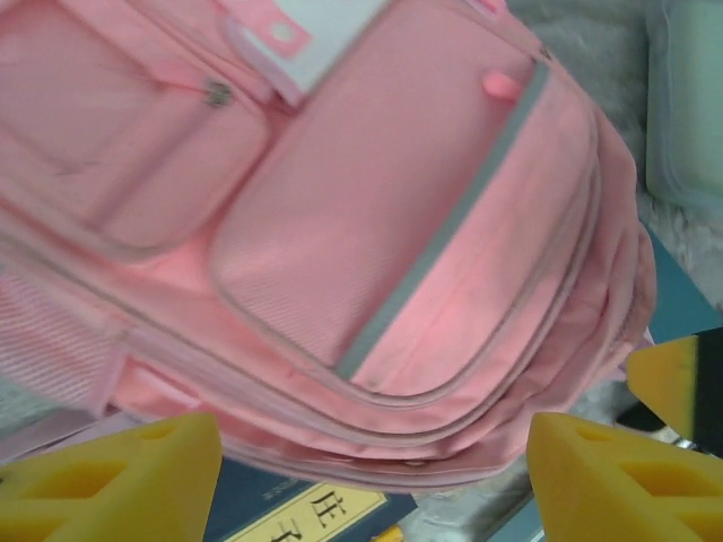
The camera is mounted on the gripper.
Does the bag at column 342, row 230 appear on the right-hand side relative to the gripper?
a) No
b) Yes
a
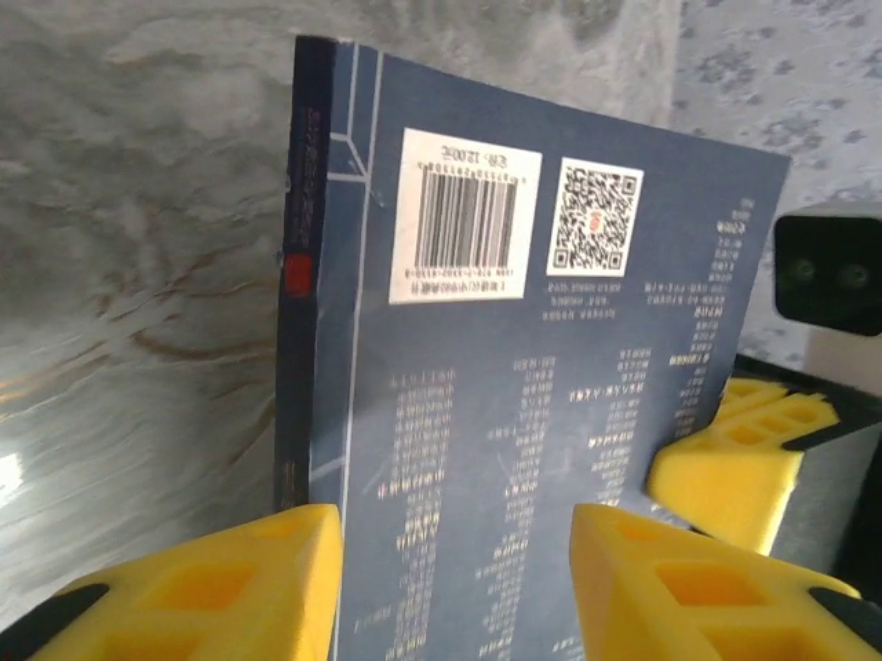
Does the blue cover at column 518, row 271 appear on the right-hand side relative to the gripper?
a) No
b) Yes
b
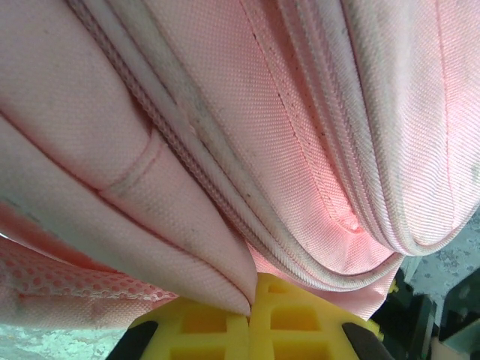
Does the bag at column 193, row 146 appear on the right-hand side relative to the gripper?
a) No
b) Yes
a
